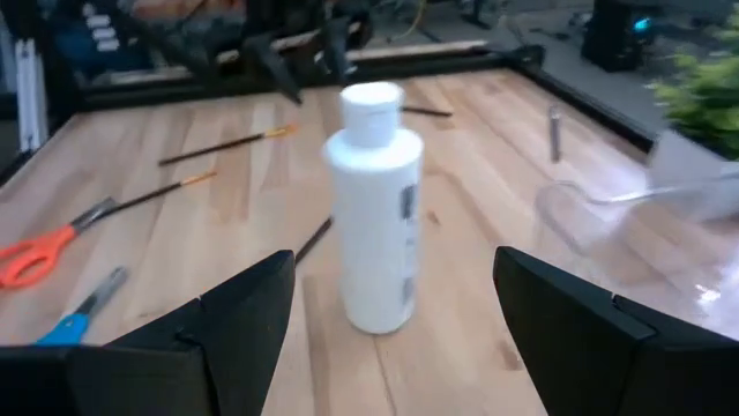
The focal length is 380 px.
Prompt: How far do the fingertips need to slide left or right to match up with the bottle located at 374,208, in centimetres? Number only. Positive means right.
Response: -0.8

